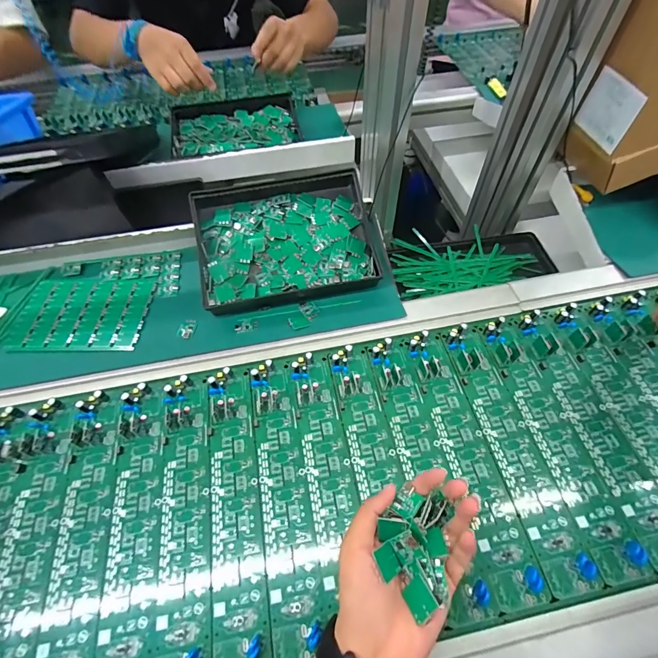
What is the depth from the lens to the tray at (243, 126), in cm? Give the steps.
Edge pixels: (172, 134), (295, 119)
Physical span across the line of sight ≈ 22.9 cm
Apparent span = sqrt((295 - 172)^2 + (134 - 119)^2) = 124 px
Focal length ≈ 370 px
Distance from the camera = focal length * physical span / apparent span = 370 * 22.9 / 124 = 68.3 cm
